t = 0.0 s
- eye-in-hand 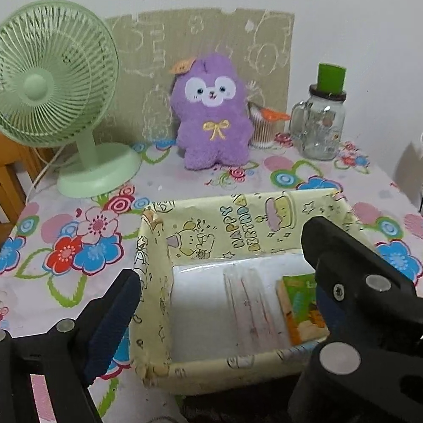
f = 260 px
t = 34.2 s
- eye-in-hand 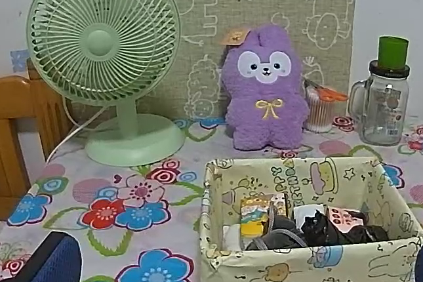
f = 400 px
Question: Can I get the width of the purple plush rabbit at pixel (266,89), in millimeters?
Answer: 133 mm

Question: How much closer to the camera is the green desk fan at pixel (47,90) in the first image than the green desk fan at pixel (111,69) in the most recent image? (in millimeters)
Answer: 278 mm

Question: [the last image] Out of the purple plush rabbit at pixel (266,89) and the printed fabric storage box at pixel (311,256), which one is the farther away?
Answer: The purple plush rabbit

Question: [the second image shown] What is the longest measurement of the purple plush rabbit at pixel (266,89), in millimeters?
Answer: 224 mm

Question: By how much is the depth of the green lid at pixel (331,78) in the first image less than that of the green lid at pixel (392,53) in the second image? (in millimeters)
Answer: 242 mm

